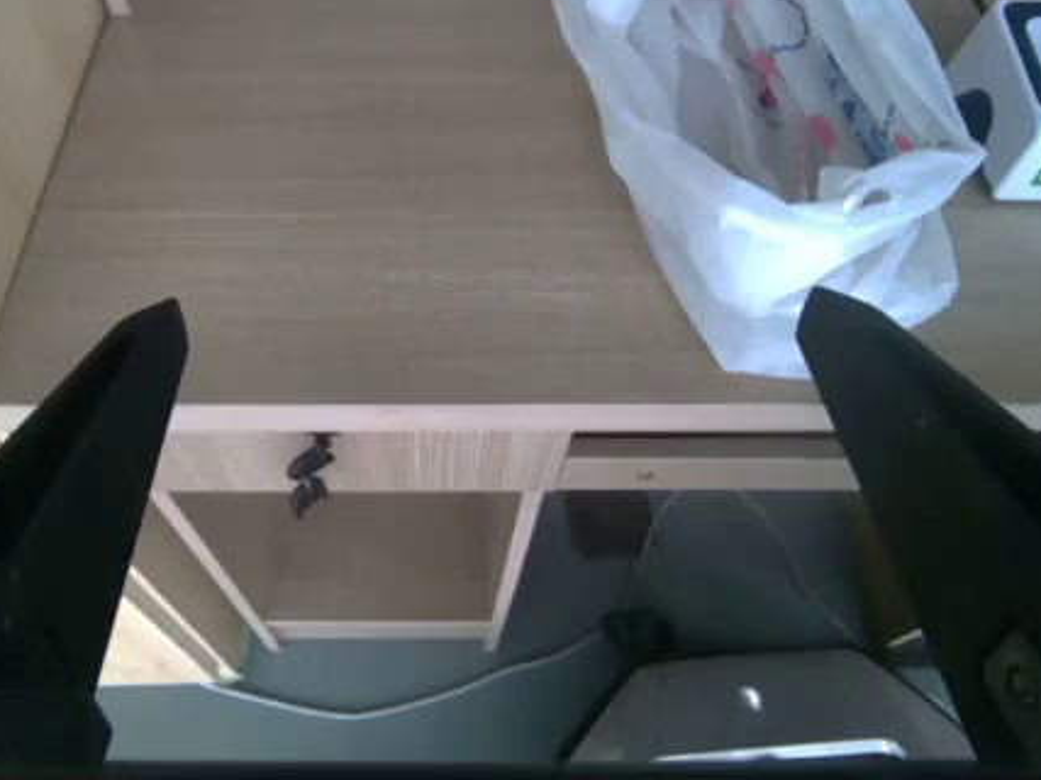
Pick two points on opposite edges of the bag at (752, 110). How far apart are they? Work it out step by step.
Actual span ≈ 17.4 cm
Edge pixels: (621, 173), (920, 30)
Apparent span = √((920 - 621)² + (173 - 30)²) = 331 px
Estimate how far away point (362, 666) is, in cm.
100.3
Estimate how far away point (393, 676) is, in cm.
99.6
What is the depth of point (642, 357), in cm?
41.9
